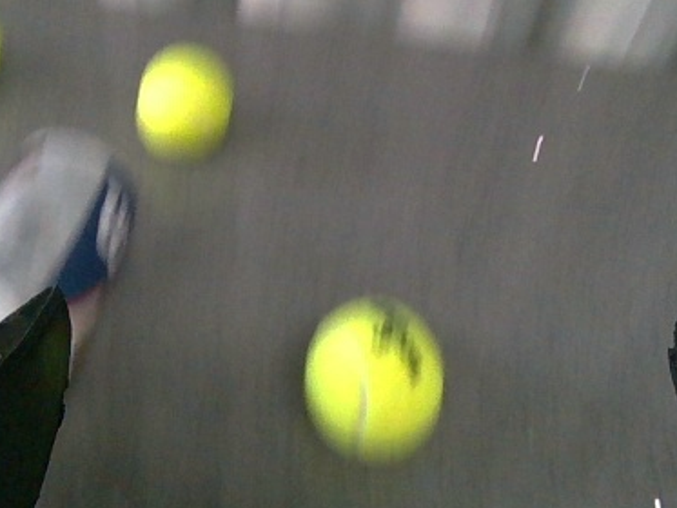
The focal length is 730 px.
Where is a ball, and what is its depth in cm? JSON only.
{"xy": [374, 376], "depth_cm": 32.8}
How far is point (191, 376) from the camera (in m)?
0.384
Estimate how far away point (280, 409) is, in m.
0.373
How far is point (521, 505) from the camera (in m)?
0.343
